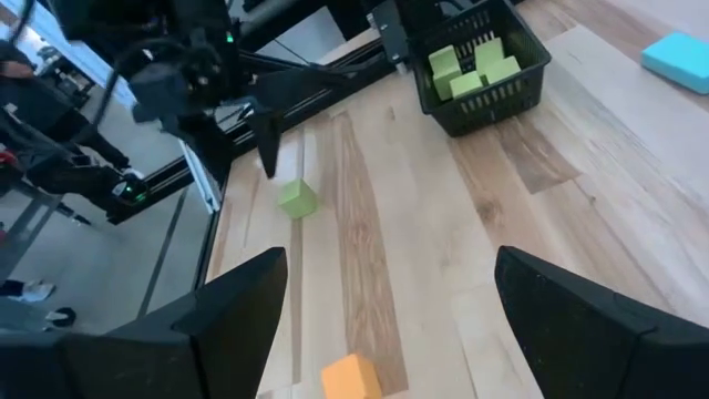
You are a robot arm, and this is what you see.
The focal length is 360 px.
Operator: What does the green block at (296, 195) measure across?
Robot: 3.9 cm
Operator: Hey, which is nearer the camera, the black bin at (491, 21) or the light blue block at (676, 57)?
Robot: the light blue block
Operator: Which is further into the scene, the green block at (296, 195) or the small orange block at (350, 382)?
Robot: the green block
